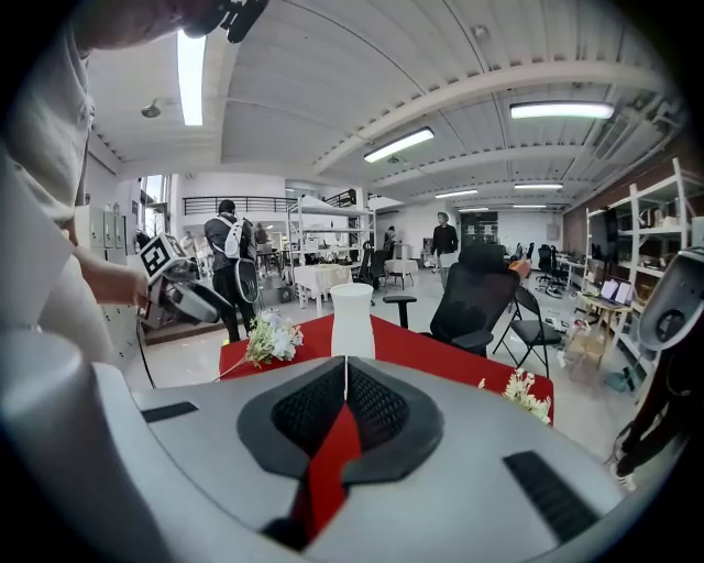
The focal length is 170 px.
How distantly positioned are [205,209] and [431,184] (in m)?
8.475

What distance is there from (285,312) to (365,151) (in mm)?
3415

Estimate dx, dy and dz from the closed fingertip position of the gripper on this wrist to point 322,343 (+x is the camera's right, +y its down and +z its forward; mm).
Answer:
(-78, 169, 426)

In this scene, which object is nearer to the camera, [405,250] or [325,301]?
[325,301]

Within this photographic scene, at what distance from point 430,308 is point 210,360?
3.344 m

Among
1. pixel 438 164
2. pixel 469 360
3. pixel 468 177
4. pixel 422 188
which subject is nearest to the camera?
pixel 469 360

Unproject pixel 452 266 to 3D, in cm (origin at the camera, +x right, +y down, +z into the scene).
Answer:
(77.8, -8.2, 112.1)

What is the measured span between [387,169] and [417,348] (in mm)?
4278

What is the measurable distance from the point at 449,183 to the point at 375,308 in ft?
14.100

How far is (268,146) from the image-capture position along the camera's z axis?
2.296 meters

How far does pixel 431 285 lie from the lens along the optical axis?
4164 millimetres

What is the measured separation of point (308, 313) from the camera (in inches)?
111.27

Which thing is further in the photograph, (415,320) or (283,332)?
(415,320)

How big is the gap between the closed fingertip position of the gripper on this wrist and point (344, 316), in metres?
0.170

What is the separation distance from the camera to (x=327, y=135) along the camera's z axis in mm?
2219

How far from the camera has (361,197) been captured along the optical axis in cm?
436.4

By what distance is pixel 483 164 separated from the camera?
243.2 centimetres

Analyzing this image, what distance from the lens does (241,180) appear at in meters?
5.468

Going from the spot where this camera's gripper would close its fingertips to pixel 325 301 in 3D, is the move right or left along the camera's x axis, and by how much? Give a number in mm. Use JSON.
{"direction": "left", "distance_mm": 458}

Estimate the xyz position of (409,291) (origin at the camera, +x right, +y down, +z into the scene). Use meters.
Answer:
(1.413, 0.330, 3.686)

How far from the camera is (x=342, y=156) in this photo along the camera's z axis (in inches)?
105.11

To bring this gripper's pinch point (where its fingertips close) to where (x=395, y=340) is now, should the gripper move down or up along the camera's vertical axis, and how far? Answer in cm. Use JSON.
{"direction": "down", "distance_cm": 15.8}

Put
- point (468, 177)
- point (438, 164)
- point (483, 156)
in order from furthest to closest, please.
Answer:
point (468, 177) > point (438, 164) > point (483, 156)

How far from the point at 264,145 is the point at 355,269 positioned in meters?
3.021

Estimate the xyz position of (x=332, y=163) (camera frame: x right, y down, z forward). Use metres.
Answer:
(-0.304, -2.241, 2.877)

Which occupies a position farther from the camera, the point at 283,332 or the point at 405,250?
the point at 405,250

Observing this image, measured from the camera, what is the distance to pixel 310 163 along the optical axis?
3.135m
